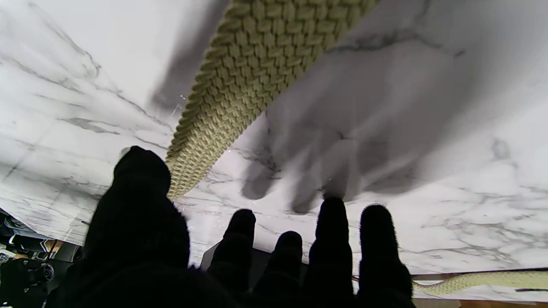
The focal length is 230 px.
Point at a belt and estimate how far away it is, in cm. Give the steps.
Position in the image: (239, 85)
Endpoints: (213, 37), (274, 98)
Span in the image = √((274 − 213)² + (98 − 37)²) = 86 px
True span ≈ 2.7 cm
Depth = focal length × true span ÷ span in the image = 230 × 2.7 ÷ 86 = 7.2 cm
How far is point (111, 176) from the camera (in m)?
0.202
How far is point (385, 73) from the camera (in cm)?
7.9
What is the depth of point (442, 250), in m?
0.202
